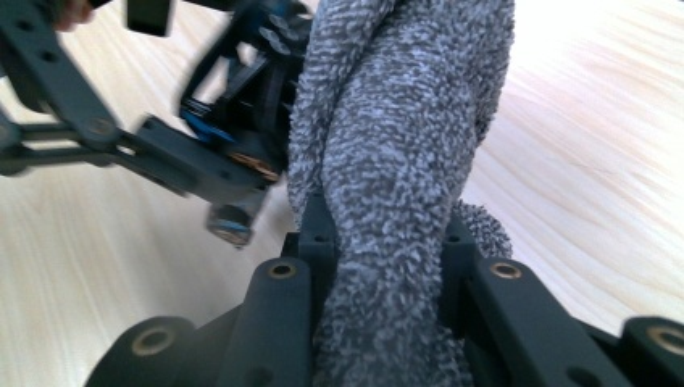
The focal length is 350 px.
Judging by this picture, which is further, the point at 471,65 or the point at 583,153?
the point at 583,153

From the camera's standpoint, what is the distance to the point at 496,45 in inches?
3.44

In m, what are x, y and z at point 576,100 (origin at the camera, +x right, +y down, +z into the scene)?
(0.178, -0.070, 0.264)

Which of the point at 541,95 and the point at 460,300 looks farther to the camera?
the point at 541,95

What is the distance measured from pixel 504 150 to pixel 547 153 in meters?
0.029

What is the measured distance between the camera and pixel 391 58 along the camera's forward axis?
0.267 feet

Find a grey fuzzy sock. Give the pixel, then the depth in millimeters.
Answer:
(404, 145), 75 millimeters

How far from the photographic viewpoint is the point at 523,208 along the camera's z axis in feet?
0.759

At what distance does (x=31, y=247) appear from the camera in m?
0.270

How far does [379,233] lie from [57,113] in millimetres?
97

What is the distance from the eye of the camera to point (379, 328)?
64 millimetres

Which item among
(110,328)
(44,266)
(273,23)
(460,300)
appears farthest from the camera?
(44,266)

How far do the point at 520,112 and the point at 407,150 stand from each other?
0.766 ft

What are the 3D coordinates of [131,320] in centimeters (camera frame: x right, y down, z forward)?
(-14.0, 8.5, 23.2)

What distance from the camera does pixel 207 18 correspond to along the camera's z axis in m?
0.378

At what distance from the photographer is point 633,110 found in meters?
0.253

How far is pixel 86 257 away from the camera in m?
0.260

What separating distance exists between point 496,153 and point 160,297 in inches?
10.04
